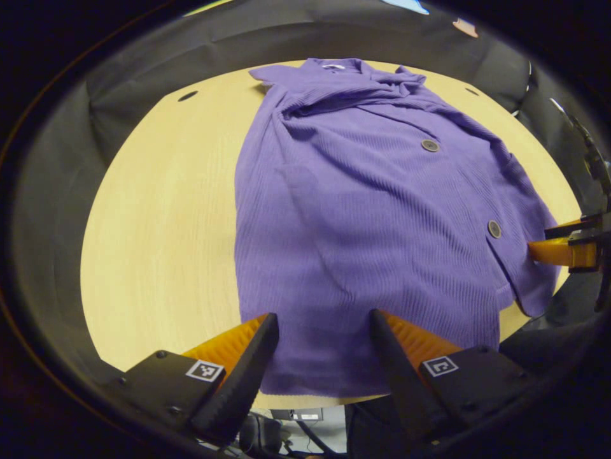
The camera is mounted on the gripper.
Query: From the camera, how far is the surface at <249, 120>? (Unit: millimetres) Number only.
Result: 269
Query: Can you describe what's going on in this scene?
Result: A purple ribbed garment with large buttons is spread out on a light wooden table, with its upper part bunched up. Black and orange gripper fingers reach in from the bottom, and another gripper is at the garment's right side. Dark fabric surrounds the table.
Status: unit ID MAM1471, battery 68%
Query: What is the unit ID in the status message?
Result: The unit ID is MAM1471.
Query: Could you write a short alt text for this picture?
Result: A purple ribbed garment with dark buttons lies on a pale wooden table in front of robotic grippers.
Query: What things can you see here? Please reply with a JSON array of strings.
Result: ["purple ribbed garment", "buttons", "pale wooden table", "black and orange gripper fingers", "square black-and-white markers", "dark fabric backdrop", "cables"]
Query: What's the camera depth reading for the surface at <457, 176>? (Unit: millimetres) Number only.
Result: 186
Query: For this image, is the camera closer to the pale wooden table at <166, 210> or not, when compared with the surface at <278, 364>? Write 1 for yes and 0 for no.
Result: 0
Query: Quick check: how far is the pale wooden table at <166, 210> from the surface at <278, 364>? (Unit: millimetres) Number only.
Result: 234
